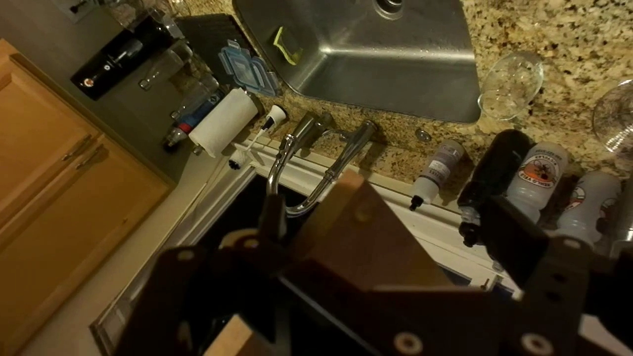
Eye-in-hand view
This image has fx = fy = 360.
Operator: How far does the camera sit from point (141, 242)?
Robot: The depth is 57.1 inches.
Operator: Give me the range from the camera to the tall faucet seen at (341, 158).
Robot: About 41.6 inches.
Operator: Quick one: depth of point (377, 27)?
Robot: Its depth is about 44.4 inches.
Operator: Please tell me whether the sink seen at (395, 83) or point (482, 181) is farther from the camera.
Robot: Farther: the sink seen at (395, 83)
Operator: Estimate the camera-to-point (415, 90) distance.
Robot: The depth is 39.9 inches.
